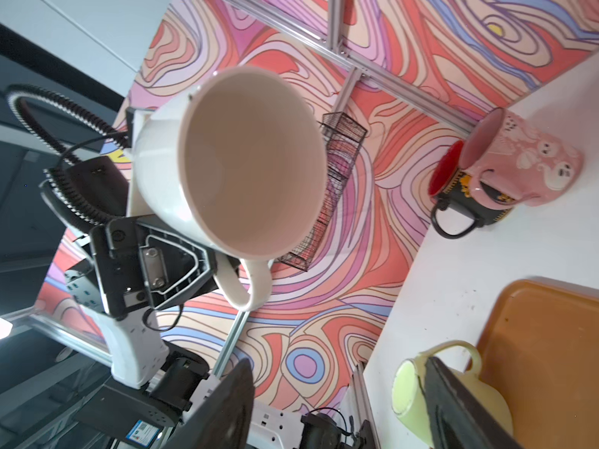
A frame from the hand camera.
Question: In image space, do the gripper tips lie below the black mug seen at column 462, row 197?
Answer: Yes.

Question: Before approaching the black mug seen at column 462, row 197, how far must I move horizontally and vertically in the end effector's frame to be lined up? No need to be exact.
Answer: 21 centimeters to the right / 6 centimeters down.

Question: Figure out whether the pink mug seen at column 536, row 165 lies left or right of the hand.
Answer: Right.

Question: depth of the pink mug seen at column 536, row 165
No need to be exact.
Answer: 32 centimeters.

